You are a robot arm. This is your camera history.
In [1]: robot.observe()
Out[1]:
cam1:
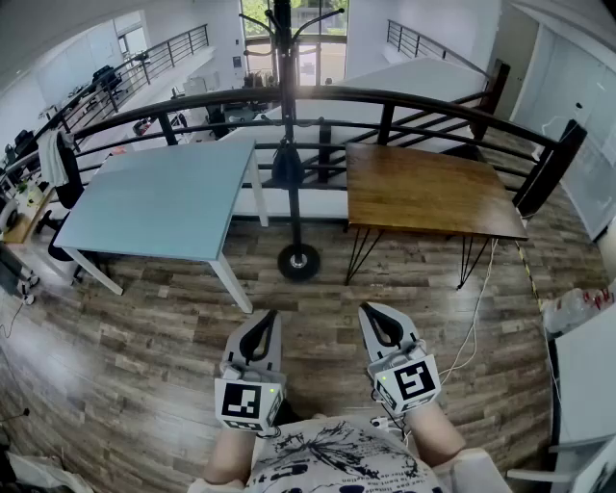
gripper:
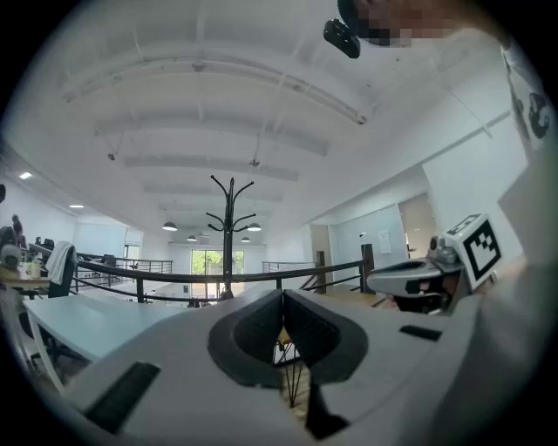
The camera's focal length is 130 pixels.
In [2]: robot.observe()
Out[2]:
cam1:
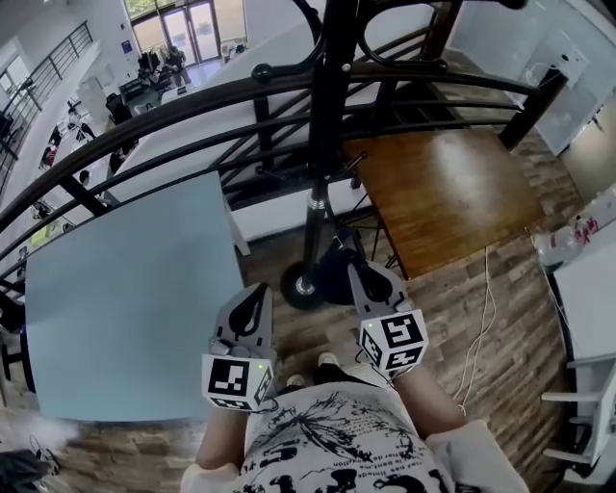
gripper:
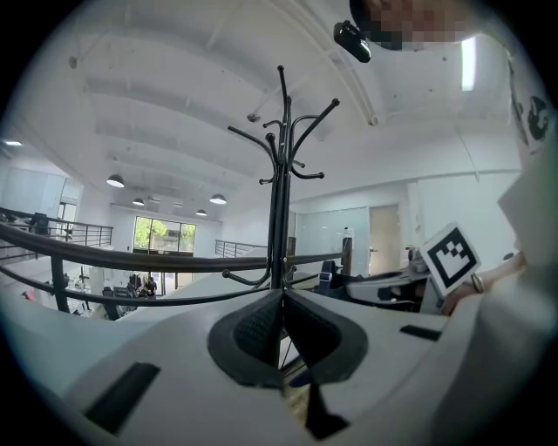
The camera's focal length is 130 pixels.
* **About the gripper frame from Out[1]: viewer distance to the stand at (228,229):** 0.77 m
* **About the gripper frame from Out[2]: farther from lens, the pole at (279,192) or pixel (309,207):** Pixel (309,207)
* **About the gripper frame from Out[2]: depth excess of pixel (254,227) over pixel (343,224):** 0.57 m
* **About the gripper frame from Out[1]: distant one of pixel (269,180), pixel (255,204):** Pixel (255,204)
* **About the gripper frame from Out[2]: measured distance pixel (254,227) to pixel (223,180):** 2.13 m
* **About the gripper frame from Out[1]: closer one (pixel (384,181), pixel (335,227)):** Pixel (384,181)
